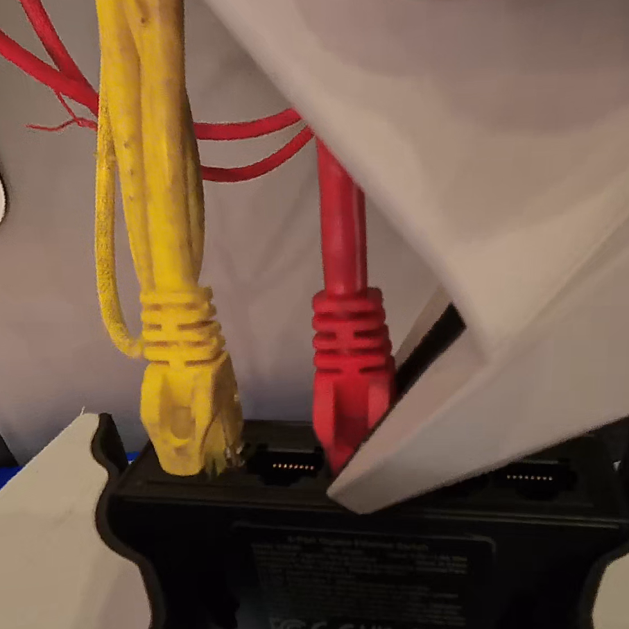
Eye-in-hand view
distance from the point at <281, 401> to the point at <555, 611> (centimetres) = 34.3
dist the point at <32, 129> to the point at <81, 381> (centimetres) = 15.7
depth at the point at <281, 401> (centimetres) = 41.7
farthest of the point at <561, 616> and the point at <81, 381> = point at <81, 381>
